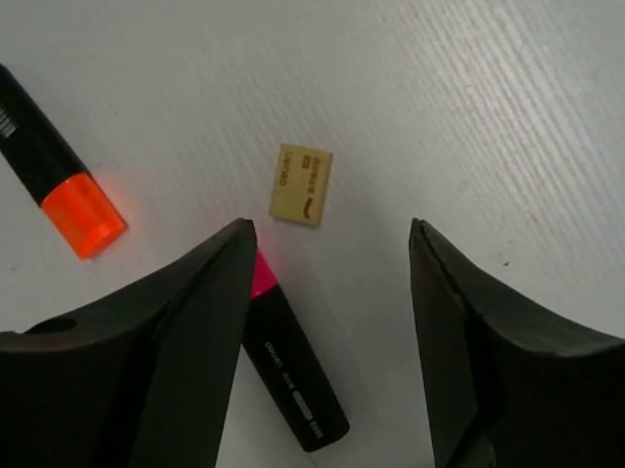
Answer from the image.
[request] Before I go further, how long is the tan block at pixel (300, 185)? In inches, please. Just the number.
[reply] 1.3
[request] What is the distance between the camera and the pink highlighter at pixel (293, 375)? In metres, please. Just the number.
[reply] 0.230
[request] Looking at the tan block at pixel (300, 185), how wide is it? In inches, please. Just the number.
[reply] 0.9
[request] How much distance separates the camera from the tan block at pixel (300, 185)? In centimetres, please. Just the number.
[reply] 23.0
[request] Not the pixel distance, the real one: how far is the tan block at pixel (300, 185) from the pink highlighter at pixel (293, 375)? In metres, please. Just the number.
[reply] 0.083
